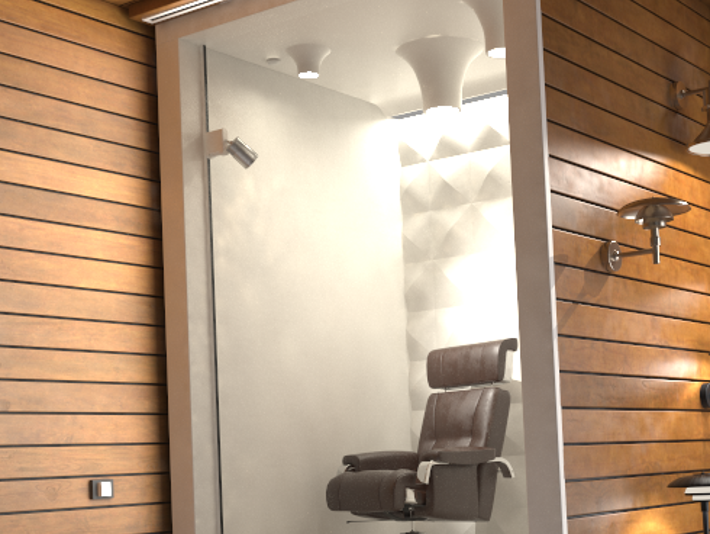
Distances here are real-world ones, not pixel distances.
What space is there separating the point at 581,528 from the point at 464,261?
8.25 ft

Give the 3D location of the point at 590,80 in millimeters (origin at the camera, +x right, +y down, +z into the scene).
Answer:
(935, -735, 5126)

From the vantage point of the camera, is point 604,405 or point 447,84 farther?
point 447,84

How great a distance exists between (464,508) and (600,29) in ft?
7.23

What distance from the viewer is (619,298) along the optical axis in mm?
5112

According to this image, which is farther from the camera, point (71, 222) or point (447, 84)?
point (447, 84)

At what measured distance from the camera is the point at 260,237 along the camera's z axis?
6283mm

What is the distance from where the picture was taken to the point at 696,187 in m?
5.86

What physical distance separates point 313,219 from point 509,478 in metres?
1.66

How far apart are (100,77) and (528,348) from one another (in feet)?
7.84

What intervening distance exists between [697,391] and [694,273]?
535mm

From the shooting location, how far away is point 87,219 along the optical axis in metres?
5.69

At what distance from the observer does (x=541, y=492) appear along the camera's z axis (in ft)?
15.1

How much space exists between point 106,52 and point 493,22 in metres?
1.75

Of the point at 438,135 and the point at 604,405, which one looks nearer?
the point at 604,405

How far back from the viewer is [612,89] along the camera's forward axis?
17.3 feet

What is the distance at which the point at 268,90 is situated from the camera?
21.2 feet

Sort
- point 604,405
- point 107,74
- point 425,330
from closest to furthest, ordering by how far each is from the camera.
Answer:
point 604,405 → point 107,74 → point 425,330

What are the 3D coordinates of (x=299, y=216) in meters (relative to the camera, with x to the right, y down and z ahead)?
(-0.28, -0.25, 6.53)

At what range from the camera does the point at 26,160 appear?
5.49 m

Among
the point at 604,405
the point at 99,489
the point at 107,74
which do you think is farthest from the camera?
the point at 107,74

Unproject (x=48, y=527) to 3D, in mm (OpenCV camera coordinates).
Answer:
(-1259, 1071, 5295)

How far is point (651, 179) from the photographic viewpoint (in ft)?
18.0
